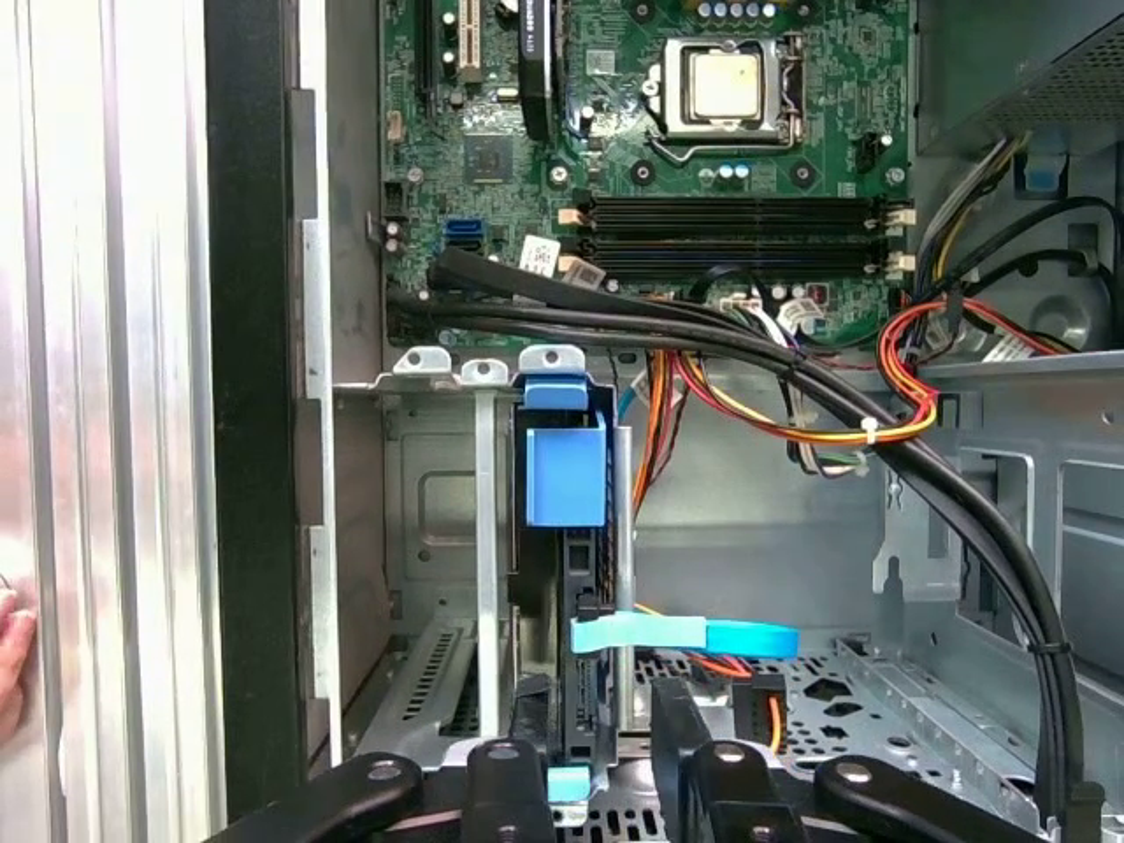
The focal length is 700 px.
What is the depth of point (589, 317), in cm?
25.2
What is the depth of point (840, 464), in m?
0.30
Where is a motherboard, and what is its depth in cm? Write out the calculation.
Location: (638, 148)
Edge pixels: (383, 171), (907, 171)
Span in pixels = 907 - 383 = 524 px
Real span: about 24.3 cm
Distance from the camera = focal length * real span / span in pixels = 700 * 24.3 / 524 = 32.5 cm
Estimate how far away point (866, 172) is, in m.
0.32
